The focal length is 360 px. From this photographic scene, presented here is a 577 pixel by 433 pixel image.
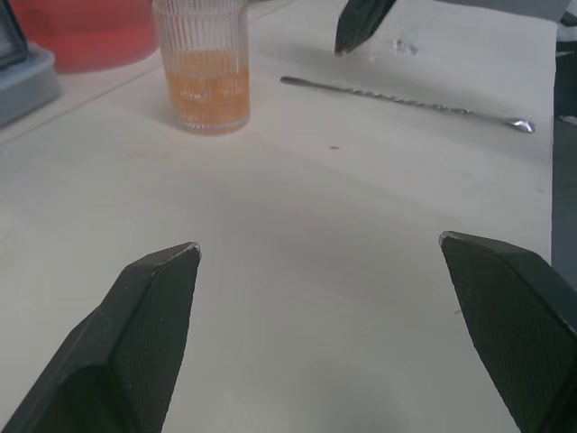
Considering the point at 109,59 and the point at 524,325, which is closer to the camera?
the point at 524,325

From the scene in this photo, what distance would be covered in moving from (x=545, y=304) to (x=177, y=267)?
7.4 centimetres

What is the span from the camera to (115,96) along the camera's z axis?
0.343 meters

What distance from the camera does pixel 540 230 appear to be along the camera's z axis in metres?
0.228

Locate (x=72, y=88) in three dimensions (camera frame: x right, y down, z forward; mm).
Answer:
(-210, -124, 348)

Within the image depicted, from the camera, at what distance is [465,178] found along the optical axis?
0.267 meters

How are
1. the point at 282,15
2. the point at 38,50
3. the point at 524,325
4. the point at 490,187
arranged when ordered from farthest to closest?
the point at 282,15 > the point at 38,50 > the point at 490,187 > the point at 524,325

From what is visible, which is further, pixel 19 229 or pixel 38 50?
pixel 38 50

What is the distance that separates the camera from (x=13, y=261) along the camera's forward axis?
0.664ft

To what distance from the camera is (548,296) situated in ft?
0.207

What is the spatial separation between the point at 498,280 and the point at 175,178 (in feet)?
0.745

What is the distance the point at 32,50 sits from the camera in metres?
0.322

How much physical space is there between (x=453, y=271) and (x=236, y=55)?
0.781 ft

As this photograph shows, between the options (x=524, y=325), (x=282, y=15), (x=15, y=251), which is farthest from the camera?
(x=282, y=15)

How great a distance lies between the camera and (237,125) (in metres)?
0.307

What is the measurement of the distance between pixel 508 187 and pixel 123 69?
386mm

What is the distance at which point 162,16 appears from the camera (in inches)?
9.92

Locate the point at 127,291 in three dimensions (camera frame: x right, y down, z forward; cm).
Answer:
(-3.0, 1.5, 6.8)

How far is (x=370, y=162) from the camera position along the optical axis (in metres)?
0.278

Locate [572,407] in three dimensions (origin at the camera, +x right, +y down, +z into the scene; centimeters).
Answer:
(4.7, 3.2, 5.8)

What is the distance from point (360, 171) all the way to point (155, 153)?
0.524 feet

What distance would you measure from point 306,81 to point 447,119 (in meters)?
0.146

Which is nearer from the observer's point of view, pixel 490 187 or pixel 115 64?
pixel 490 187
